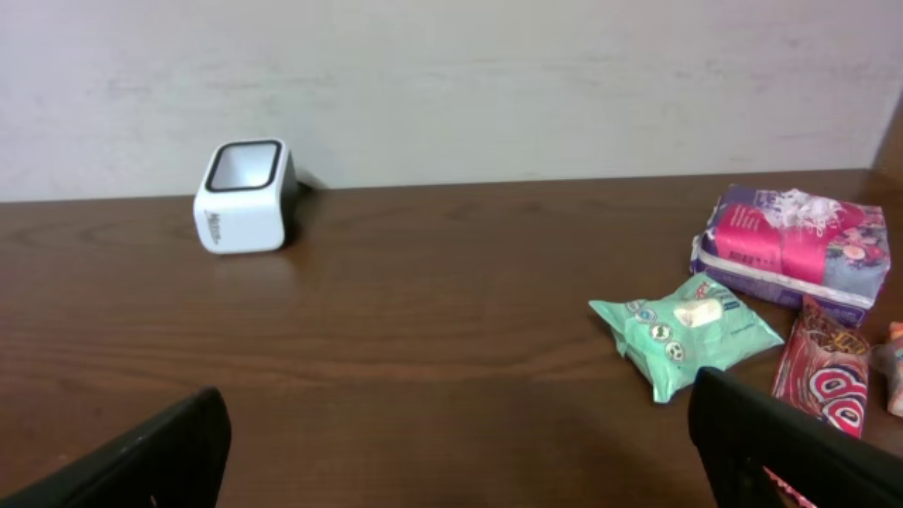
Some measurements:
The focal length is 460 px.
Input: The mint-green packet — how far ahead of the fingertips along the approach axis in cm?
Output: 18.7 centimeters from the fingertips.
Input: how much further does the gripper need to advance to be level with the red wrapper near (823,371)
I need it in cm.
Output: About 16.3 centimeters along the axis.
Input: In this image, is the pink-purple pack less than 70 centimeters from the tips of the fingers? (Y/N)
Output: Y
Input: Find the left/right offset of the red wrapper near (823,371) relative to the tips of the gripper. I need it in cm.
Output: 24.0 centimeters right.
Input: to reach the mint-green packet do the jaws go right? (Y/N)
Output: Y
